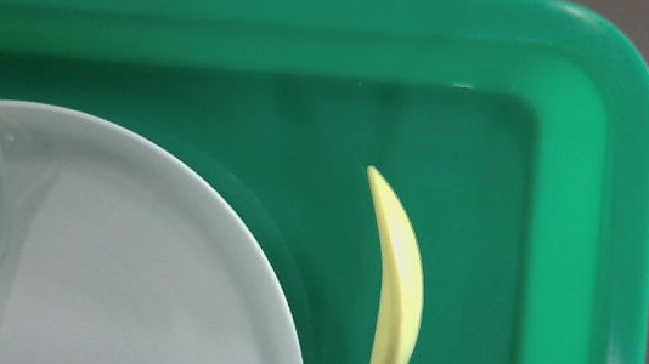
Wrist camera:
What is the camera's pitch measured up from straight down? 3°.
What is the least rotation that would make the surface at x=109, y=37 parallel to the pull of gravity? 19°.
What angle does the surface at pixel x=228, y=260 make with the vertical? 64°.
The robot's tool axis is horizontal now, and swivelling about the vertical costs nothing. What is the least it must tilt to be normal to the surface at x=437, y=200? 90°.
